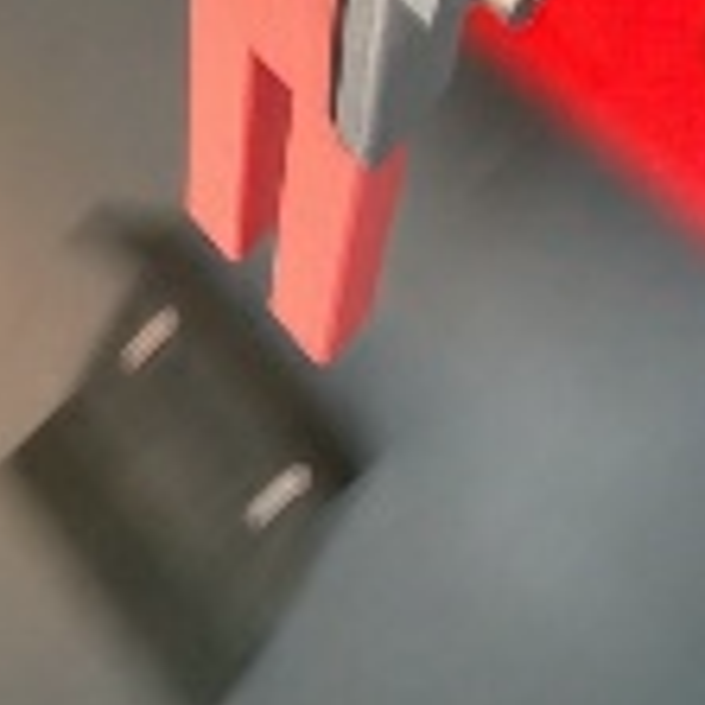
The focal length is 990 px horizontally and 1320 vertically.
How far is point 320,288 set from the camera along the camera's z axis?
182mm

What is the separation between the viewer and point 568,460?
40.1 centimetres

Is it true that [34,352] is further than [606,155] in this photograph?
Yes

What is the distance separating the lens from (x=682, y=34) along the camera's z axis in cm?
33.9

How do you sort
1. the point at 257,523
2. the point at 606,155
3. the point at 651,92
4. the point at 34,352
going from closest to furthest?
the point at 651,92
the point at 606,155
the point at 257,523
the point at 34,352

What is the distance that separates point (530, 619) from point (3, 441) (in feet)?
0.79

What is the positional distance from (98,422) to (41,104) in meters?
0.12

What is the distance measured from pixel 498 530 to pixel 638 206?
0.11m

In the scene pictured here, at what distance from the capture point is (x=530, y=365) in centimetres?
40.3

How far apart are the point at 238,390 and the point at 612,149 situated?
0.550ft

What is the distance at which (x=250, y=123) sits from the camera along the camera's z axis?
0.571 feet

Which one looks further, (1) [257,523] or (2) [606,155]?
(1) [257,523]

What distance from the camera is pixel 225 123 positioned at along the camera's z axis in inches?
6.94

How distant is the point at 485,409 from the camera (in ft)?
1.34

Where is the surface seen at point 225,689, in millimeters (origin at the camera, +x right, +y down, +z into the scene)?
(-52, 101, 413)

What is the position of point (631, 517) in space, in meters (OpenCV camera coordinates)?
(0.103, 0.045, 0.397)

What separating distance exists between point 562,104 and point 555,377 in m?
0.08

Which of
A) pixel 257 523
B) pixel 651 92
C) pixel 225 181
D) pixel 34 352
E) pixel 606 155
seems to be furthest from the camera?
pixel 34 352

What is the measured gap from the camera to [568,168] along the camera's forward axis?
397mm

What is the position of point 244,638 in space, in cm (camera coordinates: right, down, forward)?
(-4.6, 8.8, 42.4)

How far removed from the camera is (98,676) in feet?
1.48

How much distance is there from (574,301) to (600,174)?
0.125ft

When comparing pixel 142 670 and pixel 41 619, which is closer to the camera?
pixel 142 670
